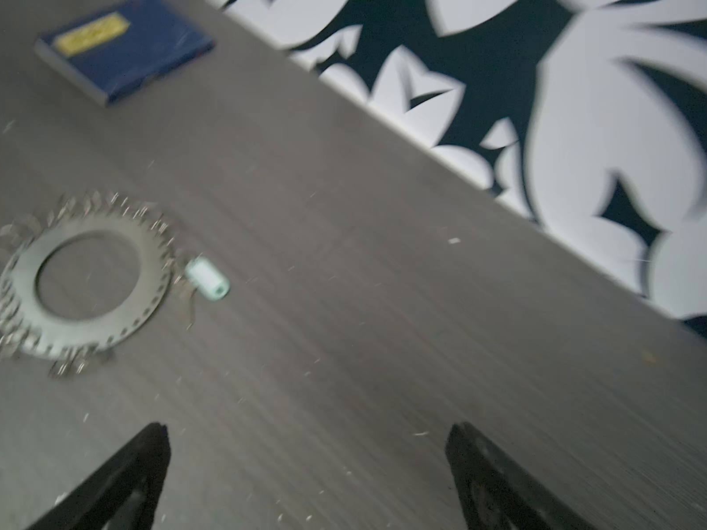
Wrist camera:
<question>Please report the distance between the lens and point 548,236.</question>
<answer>roughly 17.0 in</answer>
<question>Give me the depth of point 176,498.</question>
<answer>roughly 7.7 in</answer>
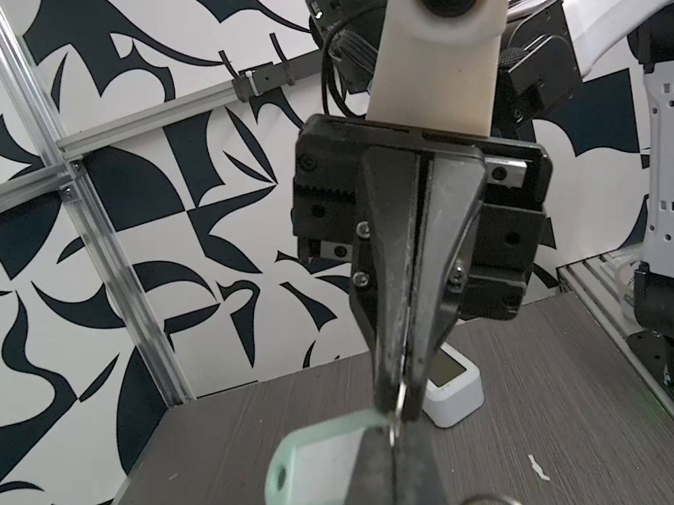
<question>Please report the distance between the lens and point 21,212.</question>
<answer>roughly 27.6 in</answer>
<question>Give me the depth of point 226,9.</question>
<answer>roughly 26.2 in</answer>
